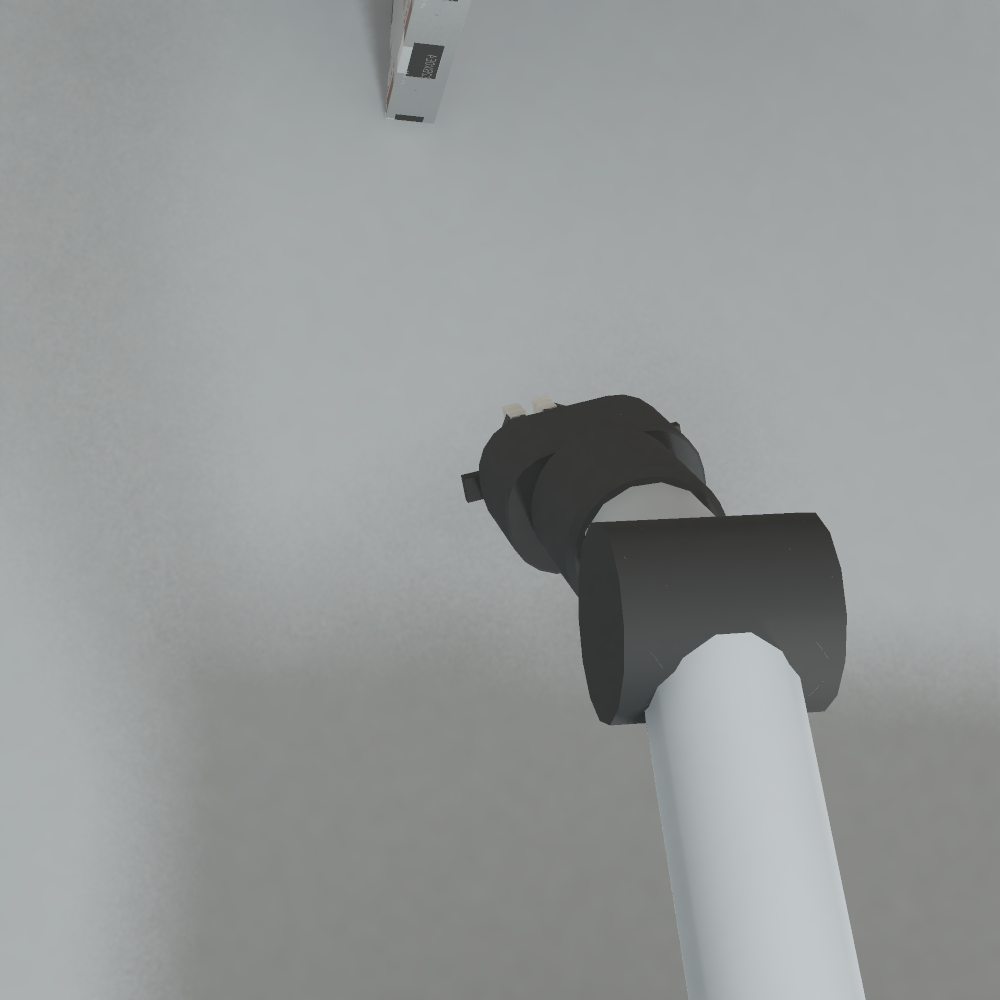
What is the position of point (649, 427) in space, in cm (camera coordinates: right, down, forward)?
(6.0, -2.9, 82.3)

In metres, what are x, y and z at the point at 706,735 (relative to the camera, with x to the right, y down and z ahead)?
(0.065, 0.075, 0.653)

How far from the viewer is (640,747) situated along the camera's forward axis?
208.1 cm

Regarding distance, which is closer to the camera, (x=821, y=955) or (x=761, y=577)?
(x=821, y=955)

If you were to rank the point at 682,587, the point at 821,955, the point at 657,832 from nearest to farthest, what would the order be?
the point at 821,955 < the point at 682,587 < the point at 657,832

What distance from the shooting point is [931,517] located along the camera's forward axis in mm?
2191

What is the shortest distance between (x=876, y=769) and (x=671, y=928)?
0.892ft

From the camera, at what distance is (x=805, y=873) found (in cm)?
62.7

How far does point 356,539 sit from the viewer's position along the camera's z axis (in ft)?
6.846

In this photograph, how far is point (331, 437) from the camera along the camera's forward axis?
2108mm

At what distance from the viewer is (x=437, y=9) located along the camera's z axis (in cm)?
196.0

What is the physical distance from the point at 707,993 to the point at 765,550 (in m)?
0.149

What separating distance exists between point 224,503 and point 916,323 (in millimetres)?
775

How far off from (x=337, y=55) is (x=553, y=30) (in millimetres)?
241

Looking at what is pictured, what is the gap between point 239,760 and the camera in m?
2.014

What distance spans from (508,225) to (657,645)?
1566 millimetres

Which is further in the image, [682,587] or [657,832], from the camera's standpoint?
[657,832]

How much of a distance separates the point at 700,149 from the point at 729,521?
1612mm

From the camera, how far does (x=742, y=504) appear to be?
7.090 ft

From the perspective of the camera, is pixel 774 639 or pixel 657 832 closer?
pixel 774 639

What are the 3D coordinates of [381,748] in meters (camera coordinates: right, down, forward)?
(-0.117, 0.246, 2.039)

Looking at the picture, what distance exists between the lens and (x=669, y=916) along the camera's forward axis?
2.044 m

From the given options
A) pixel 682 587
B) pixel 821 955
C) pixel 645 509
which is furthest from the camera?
pixel 645 509
